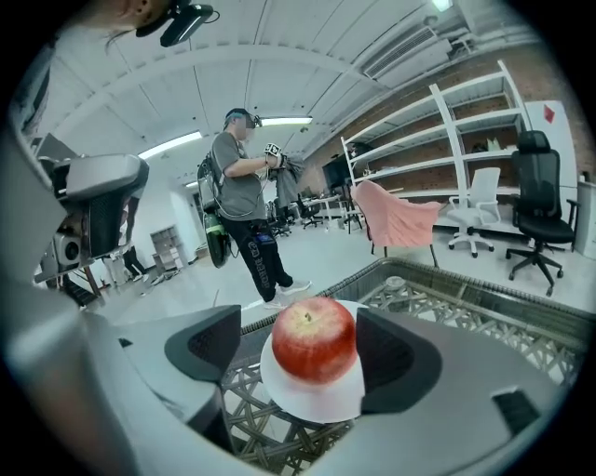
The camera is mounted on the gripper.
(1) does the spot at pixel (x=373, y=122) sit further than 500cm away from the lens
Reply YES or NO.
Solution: NO
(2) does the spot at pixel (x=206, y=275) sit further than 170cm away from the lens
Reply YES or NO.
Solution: YES
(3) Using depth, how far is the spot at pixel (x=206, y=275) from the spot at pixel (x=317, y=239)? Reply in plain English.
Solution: Around 227cm.
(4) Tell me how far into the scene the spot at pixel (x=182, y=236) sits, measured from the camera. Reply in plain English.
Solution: 359cm.
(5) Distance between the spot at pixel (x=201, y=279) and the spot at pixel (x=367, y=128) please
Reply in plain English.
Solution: The distance is about 401cm.
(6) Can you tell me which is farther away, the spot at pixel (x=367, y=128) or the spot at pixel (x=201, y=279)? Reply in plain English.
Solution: The spot at pixel (x=201, y=279), I'd say.
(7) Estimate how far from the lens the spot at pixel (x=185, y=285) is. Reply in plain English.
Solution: Its depth is about 210cm.
